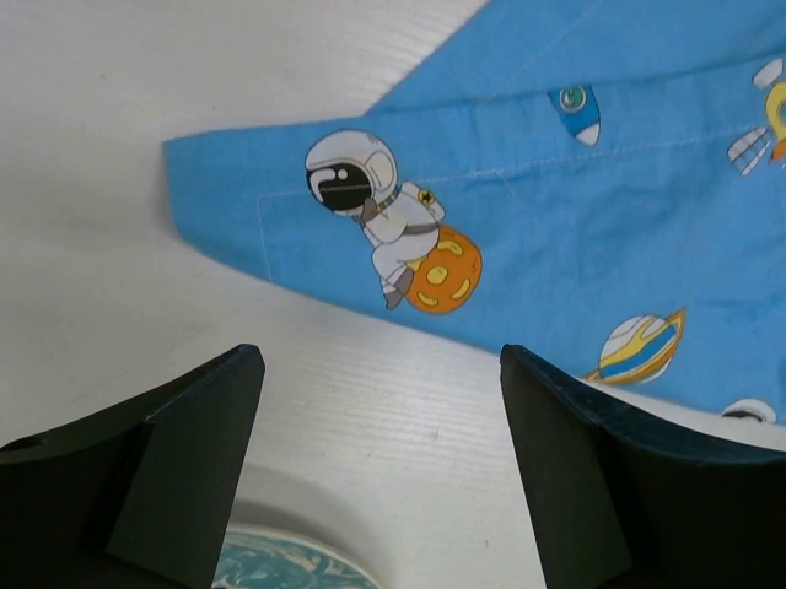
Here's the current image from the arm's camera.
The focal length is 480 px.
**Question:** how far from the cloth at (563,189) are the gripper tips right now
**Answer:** Roughly 0.118 m.

